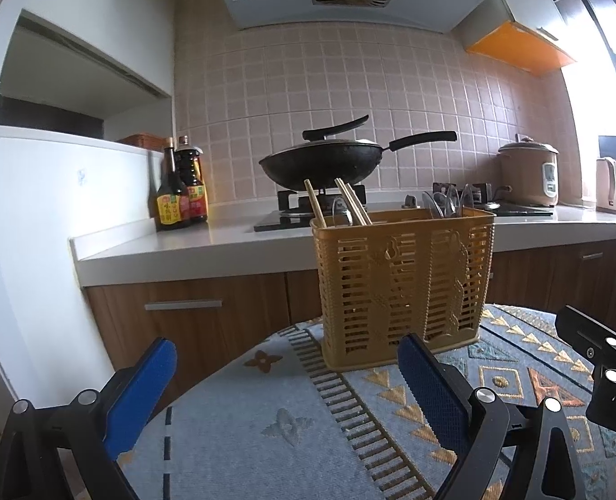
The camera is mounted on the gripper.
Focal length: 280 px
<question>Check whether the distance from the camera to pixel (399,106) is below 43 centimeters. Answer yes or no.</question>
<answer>no</answer>
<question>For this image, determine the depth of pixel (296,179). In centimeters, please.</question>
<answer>62.4 centimeters</answer>
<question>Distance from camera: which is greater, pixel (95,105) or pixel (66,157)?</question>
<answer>pixel (95,105)</answer>
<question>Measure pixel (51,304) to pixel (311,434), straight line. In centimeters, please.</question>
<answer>45.8 centimeters</answer>
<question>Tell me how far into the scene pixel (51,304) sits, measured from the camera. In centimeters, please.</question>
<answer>31.1 centimeters</answer>
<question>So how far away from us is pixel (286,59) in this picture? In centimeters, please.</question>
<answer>86.2 centimeters</answer>
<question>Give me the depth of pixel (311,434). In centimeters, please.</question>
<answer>18.7 centimeters</answer>
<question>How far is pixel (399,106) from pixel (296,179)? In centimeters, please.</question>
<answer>61.6 centimeters</answer>
